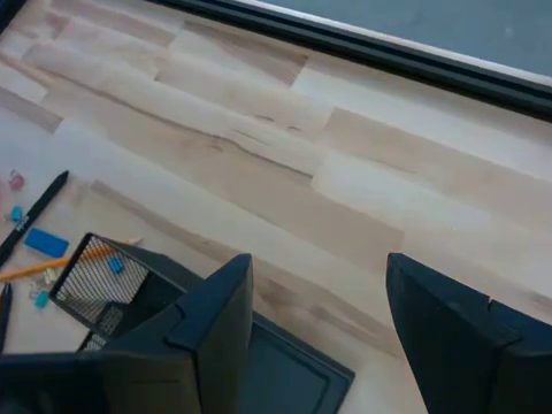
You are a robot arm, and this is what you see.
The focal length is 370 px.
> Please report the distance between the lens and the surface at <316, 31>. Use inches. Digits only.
15.3
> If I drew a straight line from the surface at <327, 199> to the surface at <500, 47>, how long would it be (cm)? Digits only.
137.7
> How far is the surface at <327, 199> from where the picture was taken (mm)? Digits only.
343
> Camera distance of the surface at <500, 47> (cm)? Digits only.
132.4
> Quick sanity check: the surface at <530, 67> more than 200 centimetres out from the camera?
no
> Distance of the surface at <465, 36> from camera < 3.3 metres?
yes
